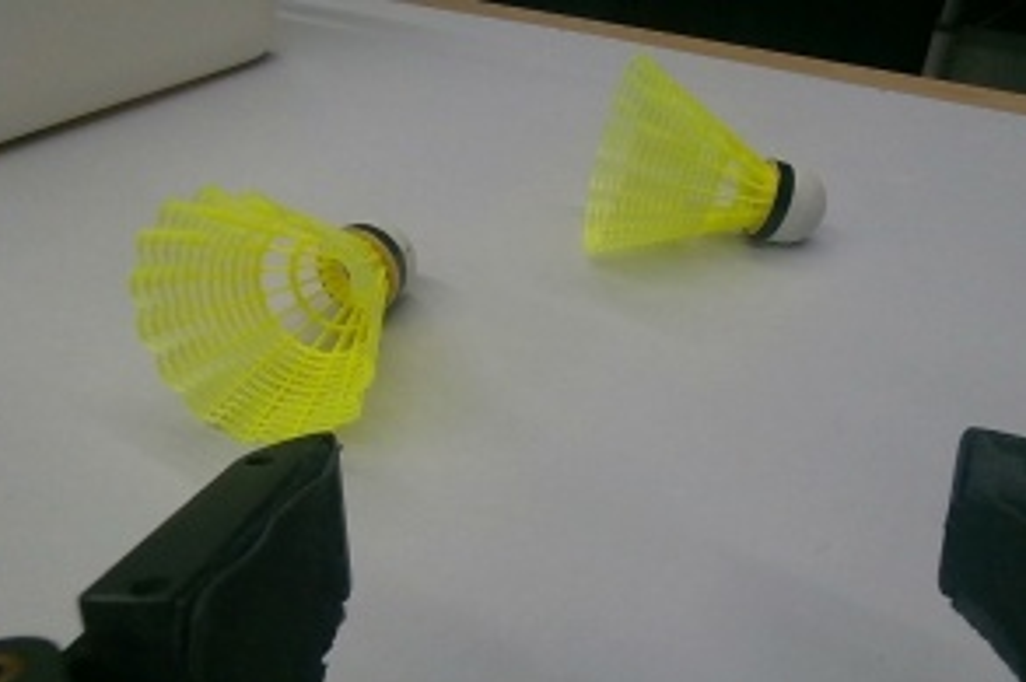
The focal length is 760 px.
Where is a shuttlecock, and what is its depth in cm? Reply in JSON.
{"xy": [285, 382], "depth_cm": 20.7}
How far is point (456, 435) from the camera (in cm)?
19.7
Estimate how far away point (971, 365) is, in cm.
22.2
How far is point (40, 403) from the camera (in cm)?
20.5
